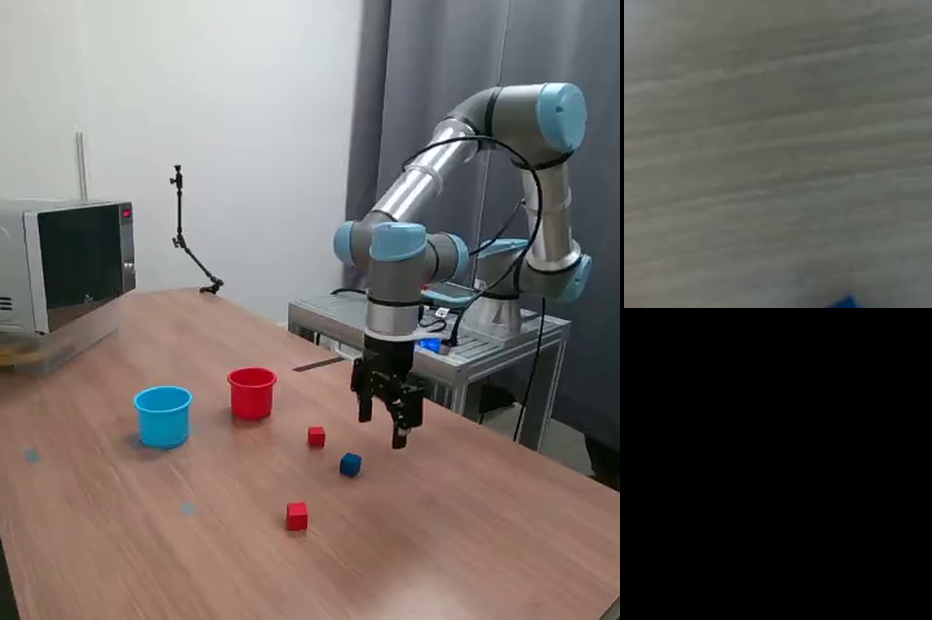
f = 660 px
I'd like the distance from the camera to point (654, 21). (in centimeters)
21.3 cm
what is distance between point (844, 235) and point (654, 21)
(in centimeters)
9.4 cm
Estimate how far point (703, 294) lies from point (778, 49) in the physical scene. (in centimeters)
8.7 cm
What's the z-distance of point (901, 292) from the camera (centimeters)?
22.7 cm
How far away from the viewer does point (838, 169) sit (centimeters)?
21.9 cm
